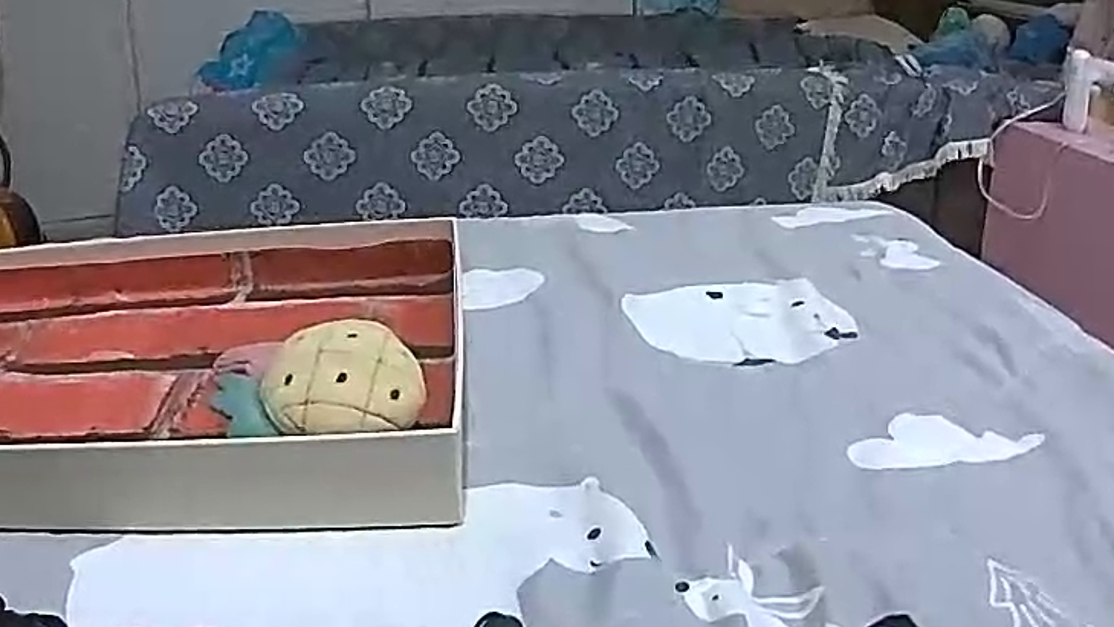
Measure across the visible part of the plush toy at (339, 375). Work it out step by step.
Actual size ≈ 5.6 cm
Edge pixels: (262, 380), (421, 371)
Size in pixels = √((421 − 262)² + (380 − 371)²) = 159 px
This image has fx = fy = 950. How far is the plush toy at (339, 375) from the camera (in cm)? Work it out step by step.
Distance = focal length × actual size ÷ size in pixels = 950 × 5.6 ÷ 159 = 33.5 cm
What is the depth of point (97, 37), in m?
3.27
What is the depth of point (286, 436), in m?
0.29
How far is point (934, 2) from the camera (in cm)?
281.3
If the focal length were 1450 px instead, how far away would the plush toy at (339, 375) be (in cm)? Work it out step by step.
Distance = focal length × actual size ÷ size in pixels = 1450 × 5.6 ÷ 159 = 51.1 cm
